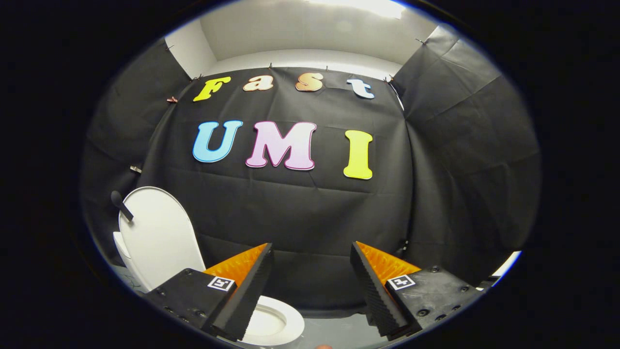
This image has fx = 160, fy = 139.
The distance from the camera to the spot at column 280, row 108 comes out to 35.9 in.
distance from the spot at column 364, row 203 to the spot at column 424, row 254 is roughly 18.4 in
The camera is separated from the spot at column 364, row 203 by 30.2 in.
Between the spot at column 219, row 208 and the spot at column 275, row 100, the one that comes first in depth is the spot at column 219, row 208.
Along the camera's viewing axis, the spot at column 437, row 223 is 22.9 in out.
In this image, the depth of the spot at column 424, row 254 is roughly 22.6 in.
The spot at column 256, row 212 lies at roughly 28.8 in from the camera.
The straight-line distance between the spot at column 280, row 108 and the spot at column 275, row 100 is 4.2 in.
